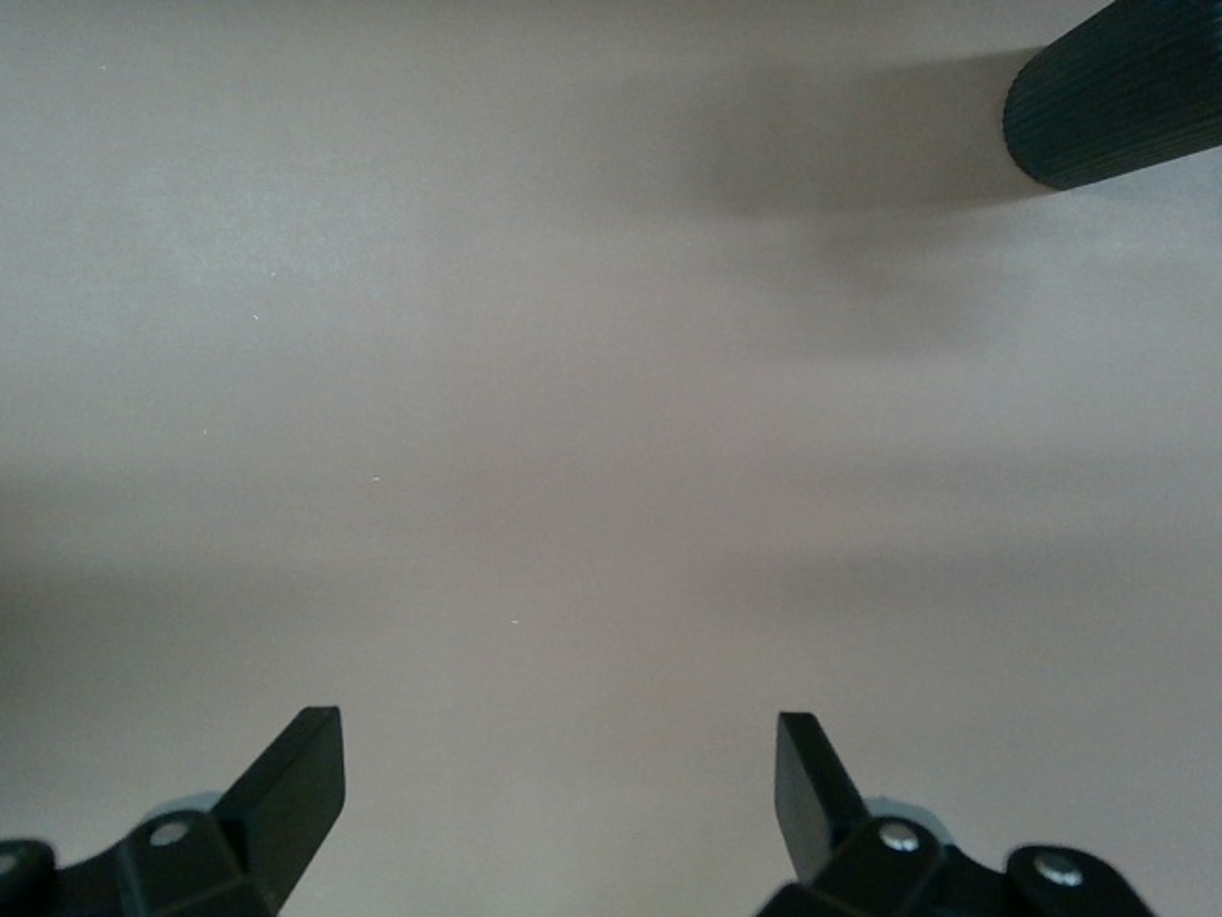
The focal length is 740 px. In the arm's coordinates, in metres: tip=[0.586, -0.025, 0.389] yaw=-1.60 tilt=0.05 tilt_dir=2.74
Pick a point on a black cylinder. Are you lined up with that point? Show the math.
Black cylinder: at (1121, 96)
Where the gripper would land: (605, 457)
Error right in the image ≈ 0.273 m
Error up in the image ≈ 0.207 m
Image right, in the arm's axes = (cos(yaw), sin(yaw)) = (cos(-1.60), sin(-1.60)) = (-0.029, -1.000)
Image up, in the arm's axes = (-sin(yaw), cos(yaw)) = (1.000, -0.029)
Move = error right × image right + error up × image up = 0.273 × (-0.029, -1.000) + 0.207 × (1.000, -0.029) = (0.199, -0.279) m
Goal = tip + move = (0.586, -0.025) + (0.199, -0.279) = (0.785, -0.304) m
Length of the move = √(0.199² + (-0.279)²) = 0.343 m
Lined up (within 0.02 m)? 0.343 ≥ 0.02, so no
